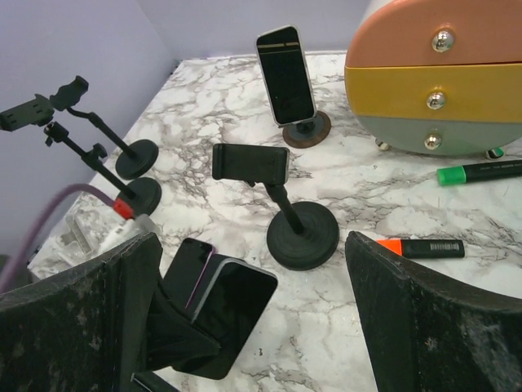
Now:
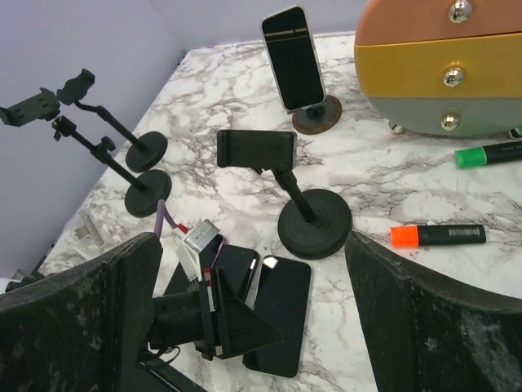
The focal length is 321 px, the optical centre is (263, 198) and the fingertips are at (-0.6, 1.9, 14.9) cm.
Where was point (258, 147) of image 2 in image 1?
[253, 161]
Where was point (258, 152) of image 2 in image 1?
[252, 166]
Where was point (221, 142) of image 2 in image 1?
[216, 155]
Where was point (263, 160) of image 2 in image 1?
[256, 174]
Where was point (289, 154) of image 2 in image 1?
[282, 169]
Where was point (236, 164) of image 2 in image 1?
[230, 177]
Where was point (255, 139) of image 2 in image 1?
[250, 153]
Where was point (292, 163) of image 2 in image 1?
[284, 178]
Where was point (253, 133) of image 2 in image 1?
[248, 148]
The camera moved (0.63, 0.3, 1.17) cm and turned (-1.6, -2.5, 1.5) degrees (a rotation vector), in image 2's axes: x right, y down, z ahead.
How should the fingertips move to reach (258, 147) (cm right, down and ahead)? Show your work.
Same point in image 1: (253, 161)
Lens distortion: small
With the camera's turn undone = (253, 161) rotated by (1.6, 2.5, -1.5) degrees = (266, 152)
Shift in x = 266 - 258 = 8 px, too small to triangulate
Depth by eye ~ 30.0 cm
Right of the camera = (x - centre x) * depth / focal length = (258 - 263) * 30.0 / 321 = -0.5 cm
Down from the camera = (y - centre y) * depth / focal length = (147 - 198) * 30.0 / 321 = -4.8 cm
From the fingertips = (right, down, depth) - fingertips = (-0.5, -4.8, 30.0) - (-0.6, 1.9, 14.9) = (0.1, -6.7, 15.1) cm
Between the fingers? no
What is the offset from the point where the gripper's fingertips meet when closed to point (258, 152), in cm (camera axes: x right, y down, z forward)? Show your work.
Same point in image 1: (252, 166)
Lens distortion: small
With the camera's turn undone = (252, 166) rotated by (1.6, 2.5, -1.5) degrees = (265, 157)
Shift in x = 265 - 258 = 7 px, too small to triangulate
Depth by eye ~ 30.1 cm
Right of the camera = (x - centre x) * depth / focal length = (258 - 263) * 30.1 / 321 = -0.5 cm
Down from the camera = (y - centre y) * depth / focal length = (152 - 198) * 30.1 / 321 = -4.3 cm
From the fingertips = (right, down, depth) - fingertips = (-0.5, -4.3, 30.1) - (-0.6, 1.9, 14.9) = (0.1, -6.2, 15.2) cm
Between the fingers? no
